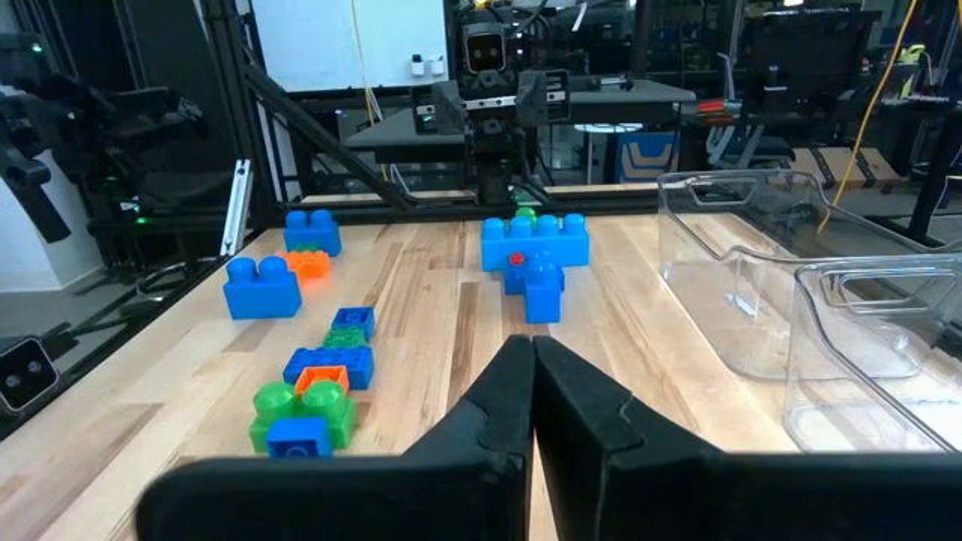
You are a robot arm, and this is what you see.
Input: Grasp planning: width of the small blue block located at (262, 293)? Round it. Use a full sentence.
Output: The width across the small blue block located at (262, 293) works out to 7cm.
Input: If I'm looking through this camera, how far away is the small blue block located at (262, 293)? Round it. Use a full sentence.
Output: From where the picture was taken, the small blue block located at (262, 293) is about 48cm away.
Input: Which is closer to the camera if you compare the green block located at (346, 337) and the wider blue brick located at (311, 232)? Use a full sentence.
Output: Measured from the camera, the closer of the green block located at (346, 337) and the wider blue brick located at (311, 232) is the green block.
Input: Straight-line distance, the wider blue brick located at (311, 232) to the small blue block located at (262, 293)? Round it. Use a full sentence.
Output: The wider blue brick located at (311, 232) and the small blue block located at (262, 293) are 17cm apart.
